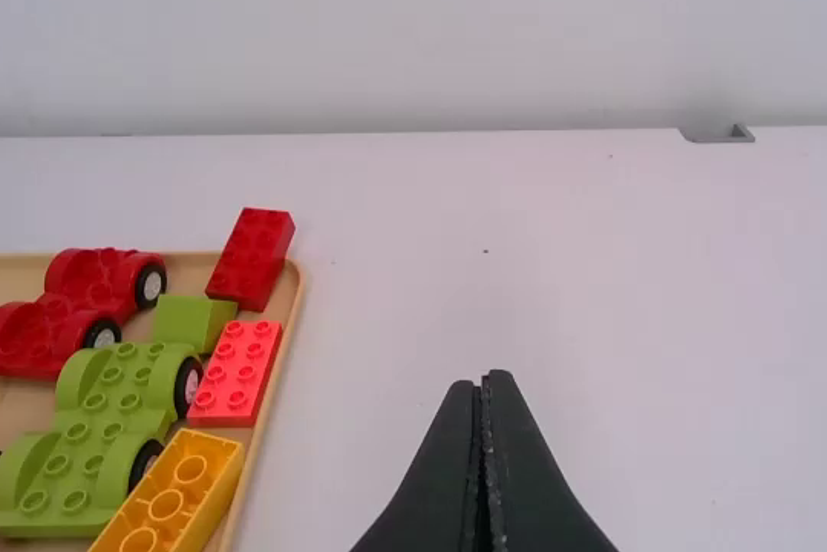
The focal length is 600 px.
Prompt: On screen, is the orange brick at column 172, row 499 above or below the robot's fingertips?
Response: The orange brick at column 172, row 499 appears below the robot's fingertips in the camera image.

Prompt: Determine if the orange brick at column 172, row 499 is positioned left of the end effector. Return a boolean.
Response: True

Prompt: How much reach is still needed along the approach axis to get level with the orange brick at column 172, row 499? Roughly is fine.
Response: Estimated 4 inches.

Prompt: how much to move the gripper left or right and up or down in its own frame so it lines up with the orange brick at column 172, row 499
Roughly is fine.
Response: Shift 5 inches left and 6 inches down.

